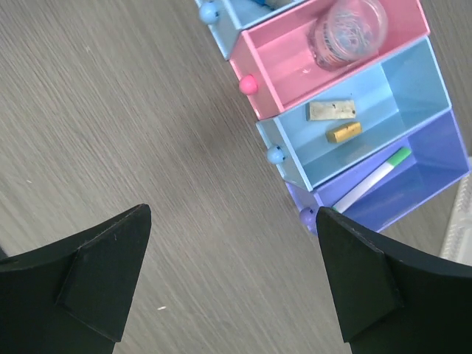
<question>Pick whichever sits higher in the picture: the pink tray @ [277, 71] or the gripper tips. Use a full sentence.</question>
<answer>The pink tray @ [277, 71] is higher in the picture.</answer>
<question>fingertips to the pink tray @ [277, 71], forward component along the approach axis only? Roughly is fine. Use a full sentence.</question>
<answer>To be level with the pink tray @ [277, 71], the gripper must still advance 21 centimetres.</answer>
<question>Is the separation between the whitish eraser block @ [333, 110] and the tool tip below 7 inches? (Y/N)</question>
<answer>N.</answer>
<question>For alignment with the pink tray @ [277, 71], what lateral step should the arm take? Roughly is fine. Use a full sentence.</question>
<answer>The sideways correction needed to align the end effector with the pink tray @ [277, 71] is 5 centimetres to the right.</answer>
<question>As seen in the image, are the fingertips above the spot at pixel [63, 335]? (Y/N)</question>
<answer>Y.</answer>
